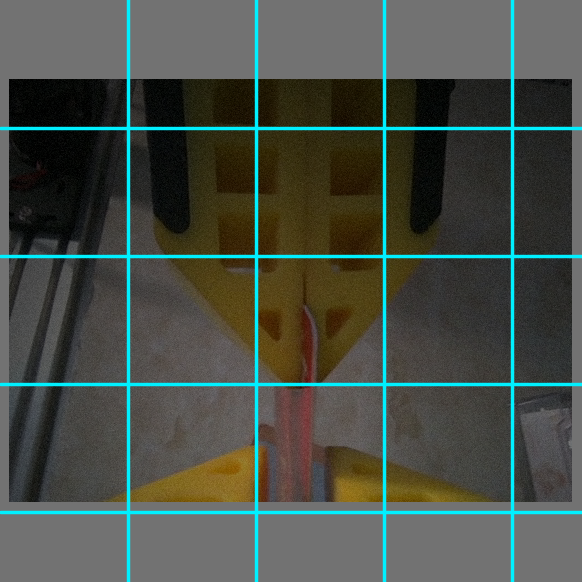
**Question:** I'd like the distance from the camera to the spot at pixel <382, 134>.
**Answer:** The spot at pixel <382, 134> sits about 7.8 centimetres away.

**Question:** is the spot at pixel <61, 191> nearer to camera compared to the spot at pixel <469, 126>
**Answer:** Yes.

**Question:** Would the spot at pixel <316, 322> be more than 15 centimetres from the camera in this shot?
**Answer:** No.

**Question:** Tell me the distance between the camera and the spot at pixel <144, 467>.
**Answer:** Around 31.8 centimetres.

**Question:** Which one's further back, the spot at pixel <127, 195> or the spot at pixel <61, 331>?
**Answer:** The spot at pixel <127, 195> is further.

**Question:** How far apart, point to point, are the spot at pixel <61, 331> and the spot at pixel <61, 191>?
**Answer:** Approximately 14.0 centimetres.

